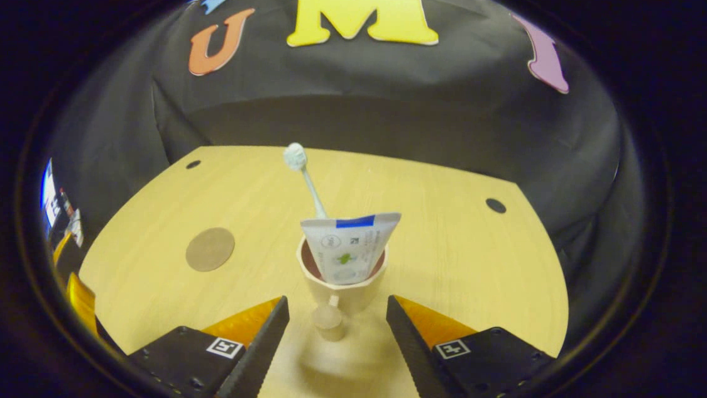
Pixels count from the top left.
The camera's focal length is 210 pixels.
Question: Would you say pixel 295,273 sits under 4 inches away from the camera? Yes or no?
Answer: no

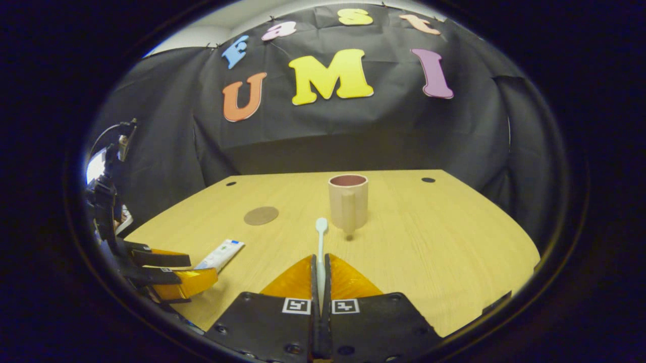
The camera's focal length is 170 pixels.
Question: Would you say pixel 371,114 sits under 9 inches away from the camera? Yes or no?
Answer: no

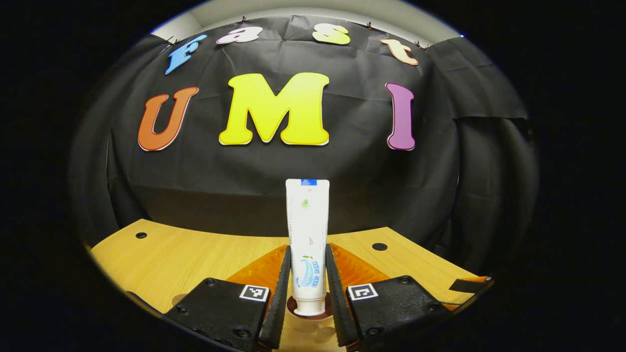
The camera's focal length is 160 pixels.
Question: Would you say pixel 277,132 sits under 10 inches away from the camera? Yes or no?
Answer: no

